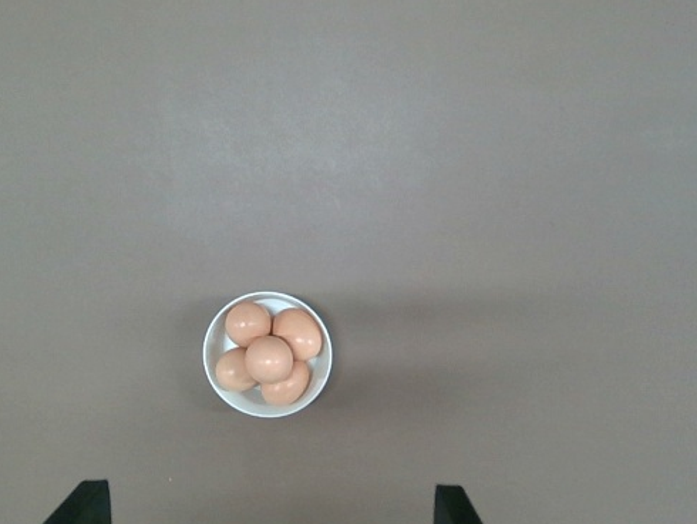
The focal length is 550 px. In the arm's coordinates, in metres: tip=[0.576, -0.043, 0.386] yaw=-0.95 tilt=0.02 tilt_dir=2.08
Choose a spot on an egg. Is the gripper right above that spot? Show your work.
Egg: at (292, 325)
Going straight down, the gripper lands at: (304, 317)
Offset right in the picture ~ -0.011 m
Offset up in the picture ~ -0.007 m
Picture right, in the arm's axes = (cos(yaw), sin(yaw)) = (cos(-0.95), sin(-0.95)) = (0.582, -0.813)
Picture up, in the arm's axes = (-sin(yaw), cos(yaw)) = (0.813, 0.582)
Move = offset right * picture right + offset up * picture up = -0.011 * (0.582, -0.813) + (-0.007) * (0.813, 0.582) = (-0.012, 0.005) m
Goal = tip + move = (0.576, -0.043) + (-0.012, 0.005) = (0.564, -0.038) m
Distance to move = sqrt((-0.012)**2 + 0.005**2) = 0.013 m
Lined up (within 0.02 m)? 0.013 < 0.02, so yes
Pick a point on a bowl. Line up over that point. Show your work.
Bowl: at (216, 343)
Going straight down, the gripper lands at: (304, 317)
Offset right in the picture ~ -0.084 m
Offset up in the picture ~ -0.026 m
Picture right, in the arm's axes = (cos(yaw), sin(yaw)) = (cos(-0.95), sin(-0.95)) = (0.582, -0.813)
Picture up, in the arm's axes = (-sin(yaw), cos(yaw)) = (0.813, 0.582)
Move = offset right * picture right + offset up * picture up = -0.084 * (0.582, -0.813) + (-0.026) * (0.813, 0.582) = (-0.070, 0.053) m
Goal = tip + move = (0.576, -0.043) + (-0.070, 0.053) = (0.506, 0.010) m
Distance to move = sqrt((-0.070)**2 + 0.053**2) = 0.088 m
Already lined up (within 0.02 m)? 0.088 >= 0.02, so no
